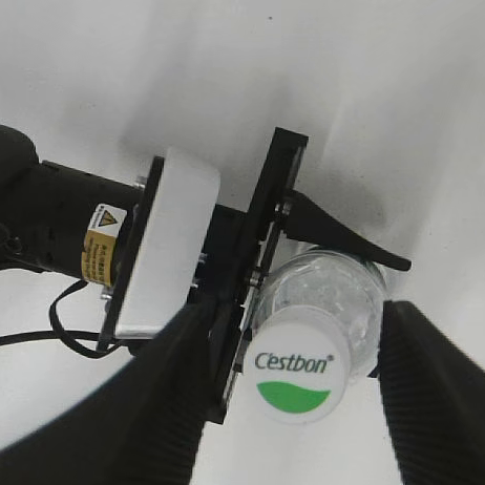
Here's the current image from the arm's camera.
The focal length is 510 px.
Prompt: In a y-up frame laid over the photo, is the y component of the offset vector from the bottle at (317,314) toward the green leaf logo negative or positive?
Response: negative

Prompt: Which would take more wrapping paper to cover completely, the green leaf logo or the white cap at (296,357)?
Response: the white cap

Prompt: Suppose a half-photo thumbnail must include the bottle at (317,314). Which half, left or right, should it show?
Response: right

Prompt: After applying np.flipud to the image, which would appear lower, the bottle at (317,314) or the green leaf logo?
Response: the bottle

